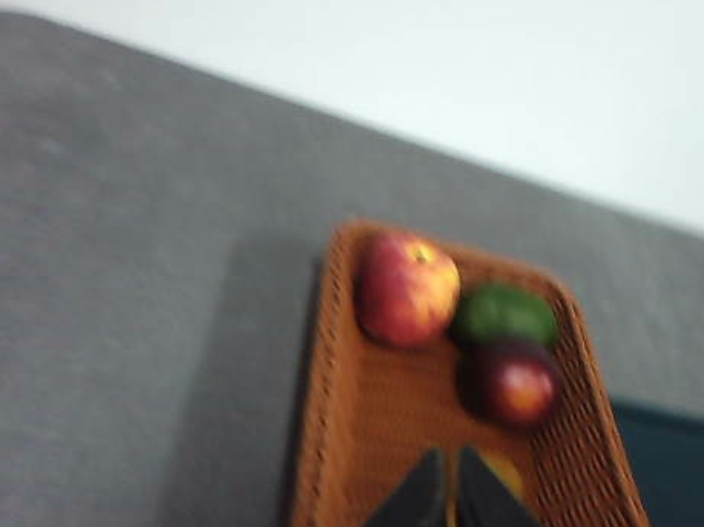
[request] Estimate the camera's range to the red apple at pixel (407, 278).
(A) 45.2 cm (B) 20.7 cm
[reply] (A)
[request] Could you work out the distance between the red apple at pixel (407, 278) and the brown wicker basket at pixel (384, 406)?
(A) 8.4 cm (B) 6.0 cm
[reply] (A)
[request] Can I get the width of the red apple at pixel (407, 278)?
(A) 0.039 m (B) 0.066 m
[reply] (B)
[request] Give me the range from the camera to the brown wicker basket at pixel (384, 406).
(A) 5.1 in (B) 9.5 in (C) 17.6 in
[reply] (C)
